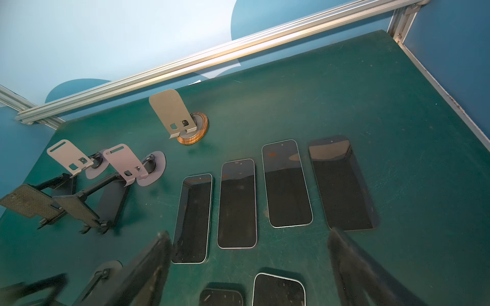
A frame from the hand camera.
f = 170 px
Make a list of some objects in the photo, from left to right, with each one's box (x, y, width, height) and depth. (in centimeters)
- black smartphone: [172, 174, 41, 90], 30.9 cm
- black smartphone: [217, 159, 40, 89], 29.6 cm
- black smartphone: [252, 273, 54, 33], 24.6 cm
- black smartphone: [262, 140, 51, 88], 29.1 cm
- black smartphone: [309, 136, 70, 95], 26.7 cm

